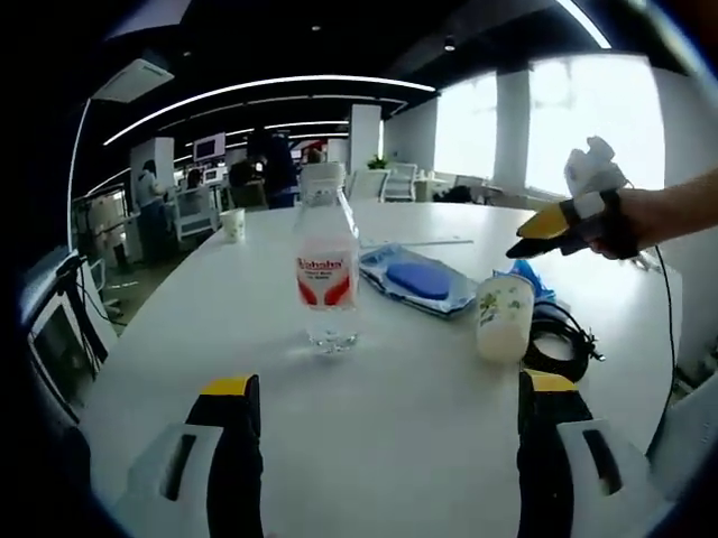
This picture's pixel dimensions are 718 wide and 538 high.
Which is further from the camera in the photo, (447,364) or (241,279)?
(241,279)

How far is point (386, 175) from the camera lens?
214.1cm

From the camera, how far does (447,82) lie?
3175 mm

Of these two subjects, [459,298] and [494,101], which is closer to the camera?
[459,298]

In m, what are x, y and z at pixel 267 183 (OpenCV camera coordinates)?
(-1.023, -0.844, 1.858)

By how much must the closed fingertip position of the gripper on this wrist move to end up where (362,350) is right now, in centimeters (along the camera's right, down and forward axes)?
(-1.6, 2.6, 11.2)

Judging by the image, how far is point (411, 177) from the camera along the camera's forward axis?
3.181 m

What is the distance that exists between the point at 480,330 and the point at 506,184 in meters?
3.190

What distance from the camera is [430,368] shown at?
21.4 cm

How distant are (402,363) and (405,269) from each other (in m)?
0.188

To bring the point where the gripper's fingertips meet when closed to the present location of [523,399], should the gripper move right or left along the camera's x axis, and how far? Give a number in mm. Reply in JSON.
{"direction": "right", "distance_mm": 66}

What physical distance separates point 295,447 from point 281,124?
6167mm

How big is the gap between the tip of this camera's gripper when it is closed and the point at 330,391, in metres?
0.090

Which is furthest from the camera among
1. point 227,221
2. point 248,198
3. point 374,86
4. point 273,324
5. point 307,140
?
point 307,140

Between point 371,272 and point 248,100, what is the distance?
5.596m

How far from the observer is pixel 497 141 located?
8.671 feet

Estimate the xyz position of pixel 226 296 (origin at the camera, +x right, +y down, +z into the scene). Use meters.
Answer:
(-0.241, 0.031, 0.313)

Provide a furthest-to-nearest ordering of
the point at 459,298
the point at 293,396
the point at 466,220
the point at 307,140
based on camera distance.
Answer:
the point at 307,140 → the point at 466,220 → the point at 459,298 → the point at 293,396

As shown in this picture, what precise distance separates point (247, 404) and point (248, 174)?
2.283 metres

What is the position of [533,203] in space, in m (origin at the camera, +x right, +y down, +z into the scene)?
(1.591, -0.760, 2.018)

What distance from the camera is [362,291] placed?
0.342 m

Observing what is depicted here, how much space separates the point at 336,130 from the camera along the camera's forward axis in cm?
486.6

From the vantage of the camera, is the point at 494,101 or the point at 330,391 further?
the point at 494,101

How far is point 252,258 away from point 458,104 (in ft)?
14.358

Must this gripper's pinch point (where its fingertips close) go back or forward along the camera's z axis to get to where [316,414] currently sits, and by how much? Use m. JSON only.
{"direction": "forward", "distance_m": 0.040}

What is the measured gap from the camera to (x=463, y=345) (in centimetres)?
24.3

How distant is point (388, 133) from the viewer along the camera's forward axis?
5672 millimetres
